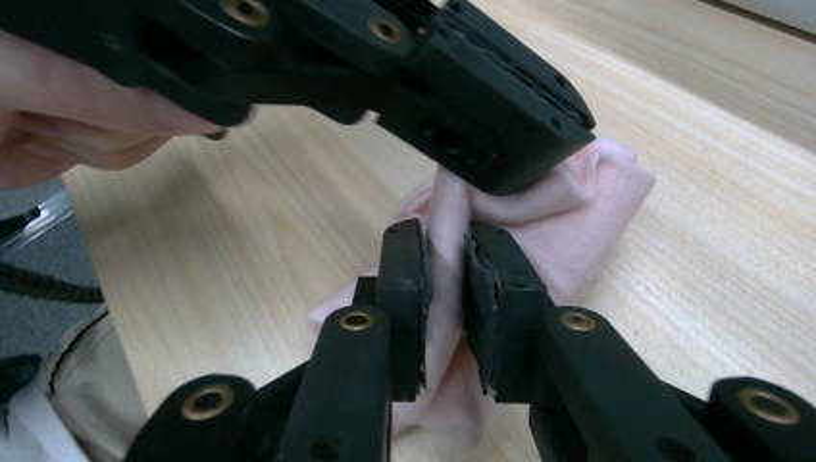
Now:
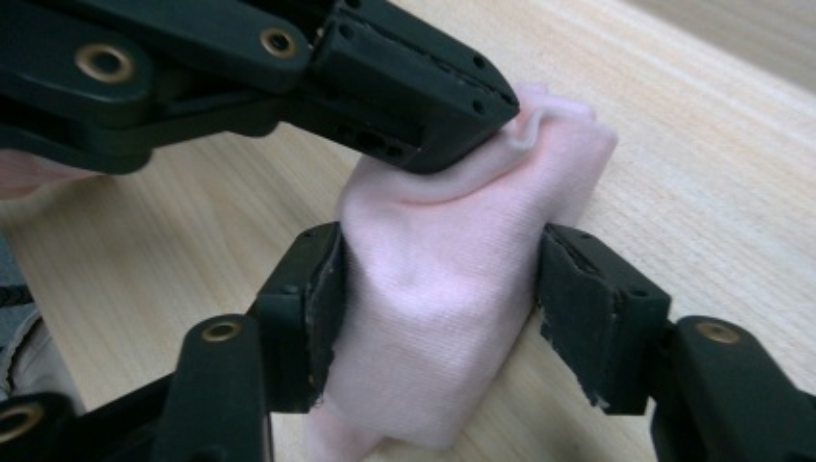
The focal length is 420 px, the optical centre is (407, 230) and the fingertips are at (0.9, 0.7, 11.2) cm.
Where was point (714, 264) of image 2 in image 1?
[737, 304]
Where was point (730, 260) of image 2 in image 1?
[751, 302]
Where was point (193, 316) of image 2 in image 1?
[249, 323]
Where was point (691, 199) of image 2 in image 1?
[714, 244]
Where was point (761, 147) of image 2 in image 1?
[777, 202]
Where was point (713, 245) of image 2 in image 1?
[735, 287]
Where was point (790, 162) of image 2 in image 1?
[805, 217]
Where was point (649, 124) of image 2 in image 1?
[674, 176]
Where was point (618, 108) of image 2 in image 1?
[645, 162]
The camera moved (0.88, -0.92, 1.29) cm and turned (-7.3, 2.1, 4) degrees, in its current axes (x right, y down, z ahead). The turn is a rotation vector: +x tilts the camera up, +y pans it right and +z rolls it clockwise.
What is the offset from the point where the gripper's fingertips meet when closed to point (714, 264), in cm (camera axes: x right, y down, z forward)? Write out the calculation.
Same point in image 1: (737, 304)
Lens distortion: small
Corrected for the turn = (737, 304) rotated by (7.3, -2.1, -4) degrees = (712, 227)
Shift in y = 227 - 264 = -37 px
Pixels from centre = 227 - 230 = -3 px
Depth = (focal length * move down - pixels from centre * move ahead) / shift = (420 * (-0.92) - (-3) * 1.29) / (-37) = (-386.4 - (-3.87)) / (-37) = -382.53 / (-37) = 10.3 cm
Right of the camera = (x - centre x) * depth / focal length = (714 - 407) * 10.3 / 420 = 7.5 cm
Down from the camera = (y - centre y) * depth / focal length = (264 - 230) * 10.3 / 420 = 0.8 cm
From the fingertips = (right, down, depth) - fingertips = (7.5, 0.8, 10.3) - (0.9, 0.7, 11.2) = (6.6, 0.1, -0.9) cm
Between the fingers? no
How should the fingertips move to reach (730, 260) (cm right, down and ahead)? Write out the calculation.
Same point in image 1: (751, 302)
Lens distortion: small
Corrected for the turn = (751, 302) rotated by (7.3, -2.1, -4) degrees = (725, 224)
Shift in y = 224 - 260 = -36 px
Pixels from centre = 224 - 230 = -6 px
Depth = (focal length * move down - pixels from centre * move ahead) / shift = (420 * (-0.92) - (-6) * 1.29) / (-36) = (-386.4 - (-7.74)) / (-36) = -378.66 / (-36) = 10.5 cm
Right of the camera = (x - centre x) * depth / focal length = (730 - 407) * 10.5 / 420 = 8.1 cm
Down from the camera = (y - centre y) * depth / focal length = (260 - 230) * 10.5 / 420 = 0.8 cm
From the fingertips = (right, down, depth) - fingertips = (8.1, 0.8, 10.5) - (0.9, 0.7, 11.2) = (7.2, 0.1, -0.7) cm
Between the fingers? no
